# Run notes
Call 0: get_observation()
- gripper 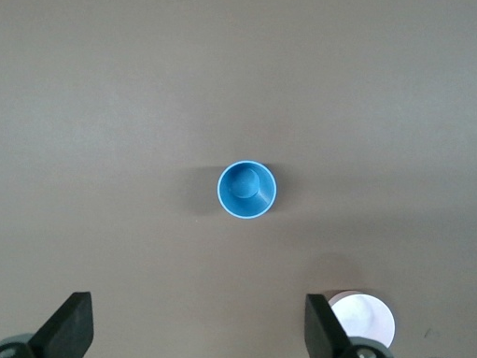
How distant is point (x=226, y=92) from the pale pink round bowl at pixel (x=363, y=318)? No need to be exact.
Roughly 0.45 metres.

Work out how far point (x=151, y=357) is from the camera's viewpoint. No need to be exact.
Roughly 0.65 metres.

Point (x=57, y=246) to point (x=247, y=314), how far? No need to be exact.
Roughly 0.36 metres.

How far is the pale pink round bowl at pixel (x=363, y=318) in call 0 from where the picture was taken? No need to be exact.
Roughly 0.62 metres.

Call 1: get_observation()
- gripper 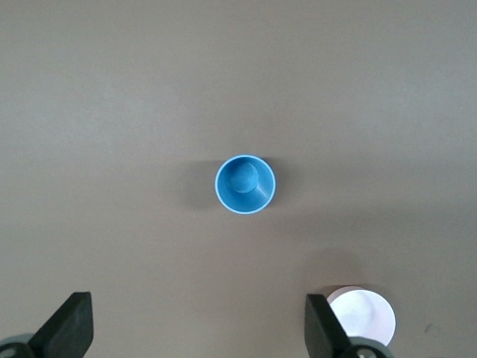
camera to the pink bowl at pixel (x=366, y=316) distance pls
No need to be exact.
Roughly 0.62 metres.

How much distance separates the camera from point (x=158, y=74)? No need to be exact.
Roughly 0.59 metres.

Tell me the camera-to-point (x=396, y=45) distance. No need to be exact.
Roughly 0.60 metres.

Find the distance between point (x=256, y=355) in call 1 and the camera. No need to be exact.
Roughly 0.65 metres.

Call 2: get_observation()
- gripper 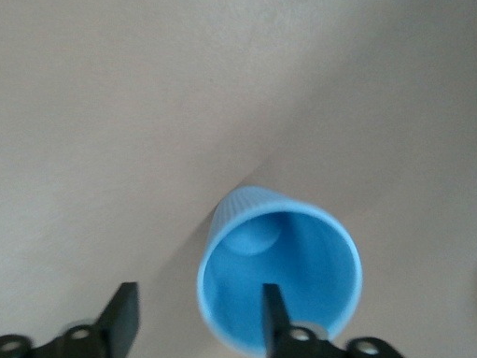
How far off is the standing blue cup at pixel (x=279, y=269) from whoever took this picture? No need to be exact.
Roughly 0.26 metres.

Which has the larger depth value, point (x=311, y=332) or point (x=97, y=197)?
Point (x=97, y=197).

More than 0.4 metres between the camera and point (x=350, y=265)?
No.

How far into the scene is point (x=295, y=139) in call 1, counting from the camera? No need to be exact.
Roughly 0.61 metres.

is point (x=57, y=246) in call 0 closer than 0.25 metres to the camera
No.

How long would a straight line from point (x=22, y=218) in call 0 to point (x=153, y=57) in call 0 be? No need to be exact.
Roughly 0.36 metres.

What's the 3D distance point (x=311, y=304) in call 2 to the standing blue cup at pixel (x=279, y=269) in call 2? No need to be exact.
Roughly 0.05 metres.

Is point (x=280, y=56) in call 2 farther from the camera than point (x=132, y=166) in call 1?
No.

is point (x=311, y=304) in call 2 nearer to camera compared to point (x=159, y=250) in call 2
Yes.

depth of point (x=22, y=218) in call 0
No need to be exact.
Roughly 0.62 metres.

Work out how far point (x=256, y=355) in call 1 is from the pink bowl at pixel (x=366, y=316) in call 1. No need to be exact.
Roughly 0.20 metres.

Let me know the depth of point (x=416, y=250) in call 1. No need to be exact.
Roughly 0.63 metres.

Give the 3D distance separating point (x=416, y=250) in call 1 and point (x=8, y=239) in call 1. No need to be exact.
Roughly 0.71 metres.

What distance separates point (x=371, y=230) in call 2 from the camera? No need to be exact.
Roughly 0.29 metres.

